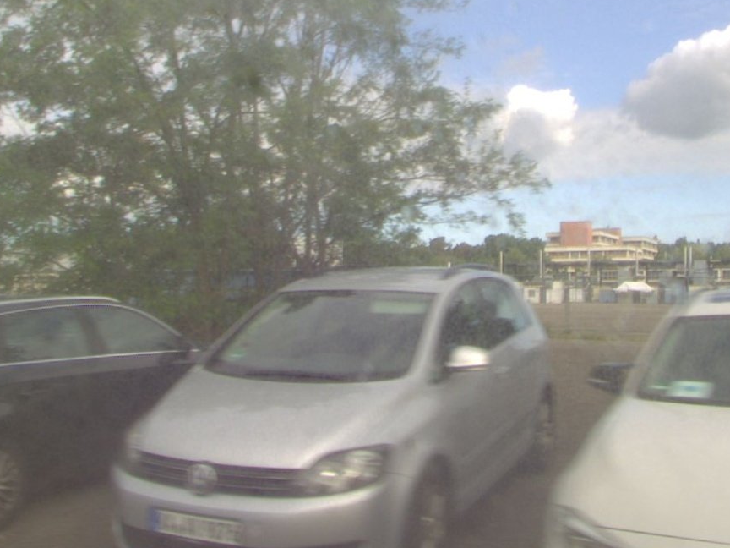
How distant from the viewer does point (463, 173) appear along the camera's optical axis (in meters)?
15.7

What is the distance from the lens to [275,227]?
17.6 metres

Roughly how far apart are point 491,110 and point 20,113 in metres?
10.1

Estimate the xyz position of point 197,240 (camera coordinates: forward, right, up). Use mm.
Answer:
(11434, -2332, 439)

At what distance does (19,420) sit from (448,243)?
426 inches

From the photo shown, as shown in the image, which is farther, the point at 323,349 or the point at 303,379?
the point at 323,349

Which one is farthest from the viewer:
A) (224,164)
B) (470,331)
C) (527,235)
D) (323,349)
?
(527,235)

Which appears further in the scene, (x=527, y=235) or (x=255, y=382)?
(x=527, y=235)

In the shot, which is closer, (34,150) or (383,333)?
(383,333)

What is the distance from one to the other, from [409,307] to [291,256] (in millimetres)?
13906

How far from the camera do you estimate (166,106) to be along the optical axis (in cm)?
1162

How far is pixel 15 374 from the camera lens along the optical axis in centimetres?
532

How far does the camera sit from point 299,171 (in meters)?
10.7

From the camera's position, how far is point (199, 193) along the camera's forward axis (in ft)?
44.9

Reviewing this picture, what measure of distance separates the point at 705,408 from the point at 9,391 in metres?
4.15

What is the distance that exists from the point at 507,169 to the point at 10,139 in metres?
10.3

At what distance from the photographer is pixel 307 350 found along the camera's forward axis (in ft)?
20.3

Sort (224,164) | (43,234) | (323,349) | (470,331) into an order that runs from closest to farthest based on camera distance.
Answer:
(323,349), (470,331), (43,234), (224,164)

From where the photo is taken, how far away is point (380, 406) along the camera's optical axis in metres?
4.13

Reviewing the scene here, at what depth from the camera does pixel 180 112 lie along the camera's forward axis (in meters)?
10.4

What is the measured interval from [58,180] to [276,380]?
9.65 m

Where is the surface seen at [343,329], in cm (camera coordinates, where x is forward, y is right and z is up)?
(621, -16, -40)

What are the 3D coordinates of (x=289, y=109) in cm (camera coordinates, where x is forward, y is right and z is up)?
(1058, -97, 201)
